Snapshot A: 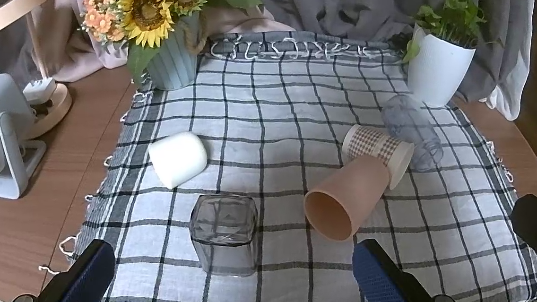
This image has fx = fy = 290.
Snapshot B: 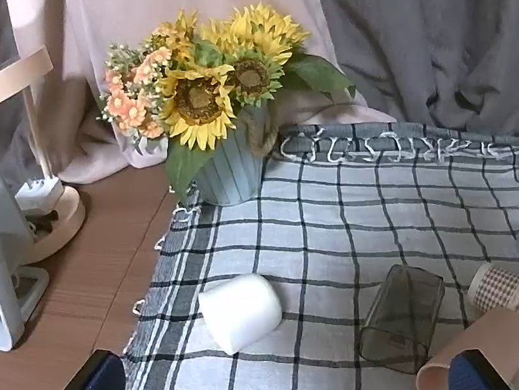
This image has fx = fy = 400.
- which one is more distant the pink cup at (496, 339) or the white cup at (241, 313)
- The white cup.
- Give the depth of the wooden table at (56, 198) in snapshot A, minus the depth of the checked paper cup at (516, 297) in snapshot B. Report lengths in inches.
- 2.9 in.
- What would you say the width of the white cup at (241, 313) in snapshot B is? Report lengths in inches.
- 3.0 in.
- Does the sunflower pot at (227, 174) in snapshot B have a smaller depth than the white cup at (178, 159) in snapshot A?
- No.
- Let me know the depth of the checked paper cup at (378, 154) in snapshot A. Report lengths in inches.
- 14.2 in.
